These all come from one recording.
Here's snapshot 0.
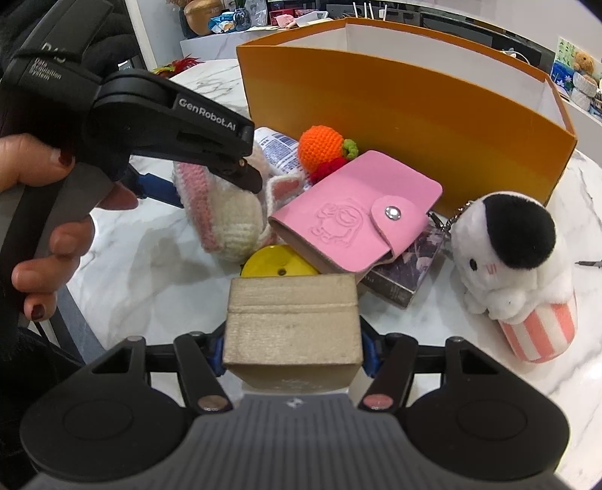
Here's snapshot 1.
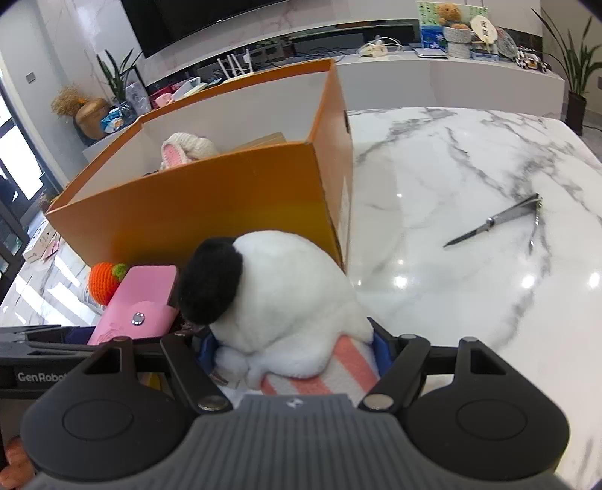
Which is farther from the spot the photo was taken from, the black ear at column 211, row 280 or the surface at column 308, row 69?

surface at column 308, row 69

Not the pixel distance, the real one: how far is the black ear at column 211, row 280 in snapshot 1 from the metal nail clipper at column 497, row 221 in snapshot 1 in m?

0.253

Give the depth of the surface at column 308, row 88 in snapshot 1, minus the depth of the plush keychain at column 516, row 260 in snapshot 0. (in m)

0.195

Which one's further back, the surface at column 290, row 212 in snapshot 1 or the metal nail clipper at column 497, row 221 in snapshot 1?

metal nail clipper at column 497, row 221 in snapshot 1

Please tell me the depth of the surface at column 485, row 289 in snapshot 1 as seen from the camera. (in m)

0.182

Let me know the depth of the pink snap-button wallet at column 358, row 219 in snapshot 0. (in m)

0.142

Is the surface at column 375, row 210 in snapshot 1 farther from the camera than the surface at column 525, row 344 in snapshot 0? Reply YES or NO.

YES

